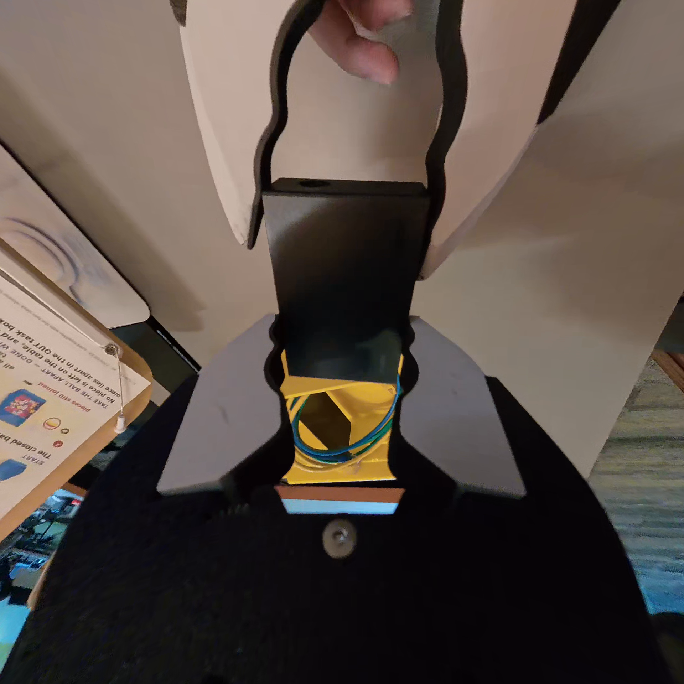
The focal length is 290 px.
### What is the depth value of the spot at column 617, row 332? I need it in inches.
12.1 inches

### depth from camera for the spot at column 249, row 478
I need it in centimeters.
6.6 centimeters

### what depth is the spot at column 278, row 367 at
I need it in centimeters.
10.5 centimeters

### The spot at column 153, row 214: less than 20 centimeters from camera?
no

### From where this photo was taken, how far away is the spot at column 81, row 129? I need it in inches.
9.6 inches

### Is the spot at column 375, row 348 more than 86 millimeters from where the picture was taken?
yes

